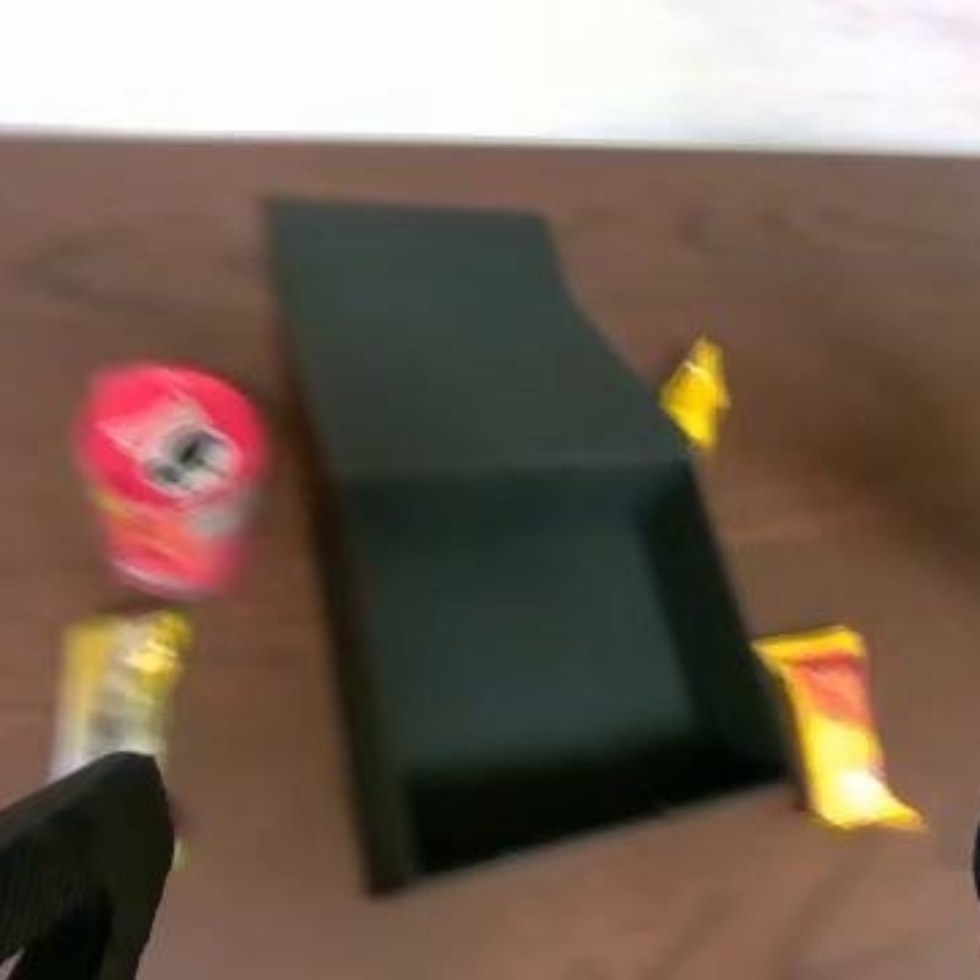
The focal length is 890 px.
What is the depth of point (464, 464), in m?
0.436
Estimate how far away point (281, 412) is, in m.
0.499
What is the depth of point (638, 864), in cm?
46.0
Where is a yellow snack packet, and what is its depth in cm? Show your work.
Location: (818, 662)
Edges: (805, 636), (870, 824)
Span in the image = √((870 - 805)² + (824 - 636)²) = 199 px
True span ≈ 11.1 cm
Distance = focal length · true span / span in the image = 890 · 11.1 / 199 = 49.6 cm
